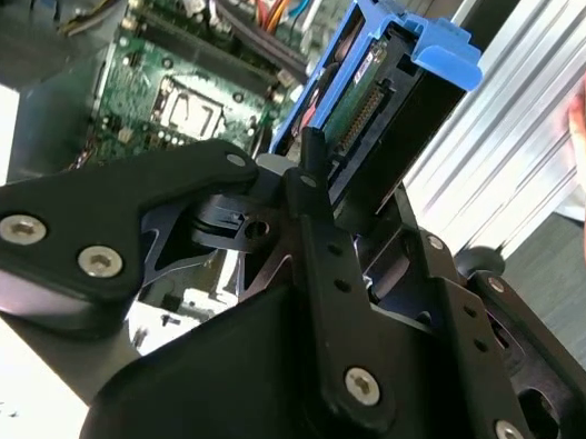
Not the pixel distance, the real one: how far is point <576, 23> from point <69, 380> (metres)? Round it. Format: JSON
Answer:
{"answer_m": 0.50}
Point <376, 403> vs point <572, 400>, which is nearer the lens? Format: JSON
Answer:
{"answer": "point <376, 403>"}
Tell me how far into the scene point <576, 23> sits, measured from the camera. [metres] Round it. Format: JSON
Answer:
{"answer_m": 0.40}
